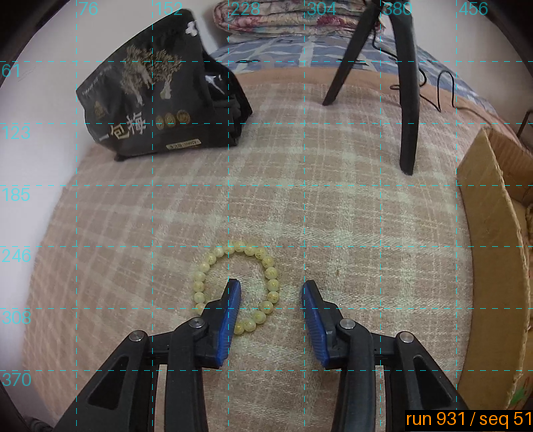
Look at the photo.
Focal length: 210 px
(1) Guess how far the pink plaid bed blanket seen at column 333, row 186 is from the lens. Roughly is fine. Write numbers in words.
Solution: Six inches.
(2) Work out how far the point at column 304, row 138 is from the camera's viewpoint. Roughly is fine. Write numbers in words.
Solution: Seven inches.
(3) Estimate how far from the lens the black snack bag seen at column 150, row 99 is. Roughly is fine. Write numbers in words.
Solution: Six inches.
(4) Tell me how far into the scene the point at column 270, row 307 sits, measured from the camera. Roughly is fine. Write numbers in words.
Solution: Four inches.
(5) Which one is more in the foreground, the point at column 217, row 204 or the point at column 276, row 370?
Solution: The point at column 276, row 370.
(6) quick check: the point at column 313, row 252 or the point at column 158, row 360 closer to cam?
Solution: The point at column 158, row 360.
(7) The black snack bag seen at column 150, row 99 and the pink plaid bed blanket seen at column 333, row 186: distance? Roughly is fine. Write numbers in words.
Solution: Eight inches.
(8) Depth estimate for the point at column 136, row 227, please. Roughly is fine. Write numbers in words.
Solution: Seven inches.
